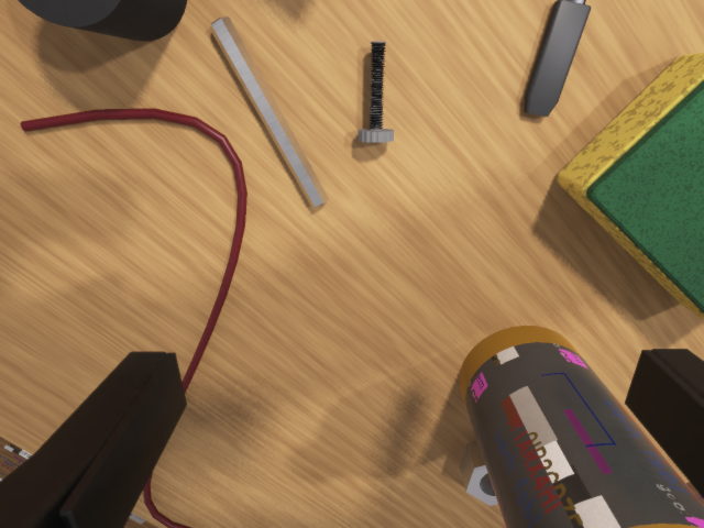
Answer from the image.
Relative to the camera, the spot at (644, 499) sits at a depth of 120 millimeters.
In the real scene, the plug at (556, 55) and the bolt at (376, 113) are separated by 70 millimeters, point to point.
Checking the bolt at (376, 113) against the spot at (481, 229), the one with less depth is the bolt at (376, 113).
